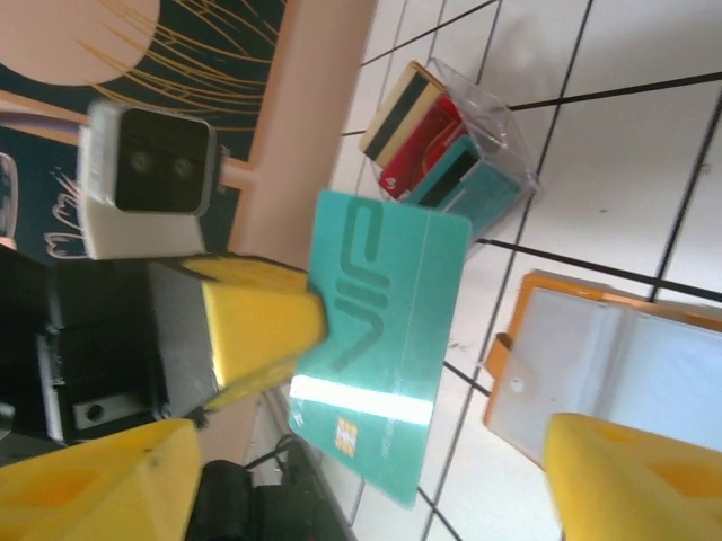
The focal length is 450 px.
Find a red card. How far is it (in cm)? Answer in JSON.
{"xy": [440, 129], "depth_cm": 31.7}
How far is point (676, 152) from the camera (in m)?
0.218
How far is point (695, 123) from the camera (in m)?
0.212
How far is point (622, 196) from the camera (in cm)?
23.9
